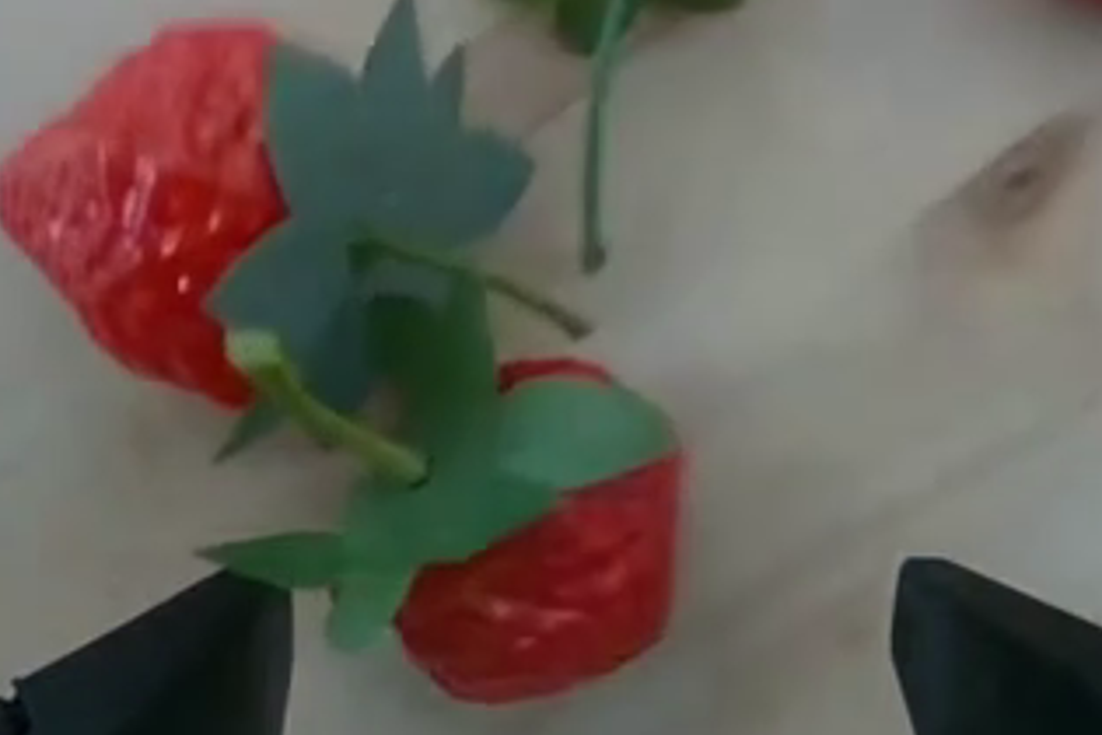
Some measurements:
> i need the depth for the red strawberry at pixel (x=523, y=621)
About 0.10 m.
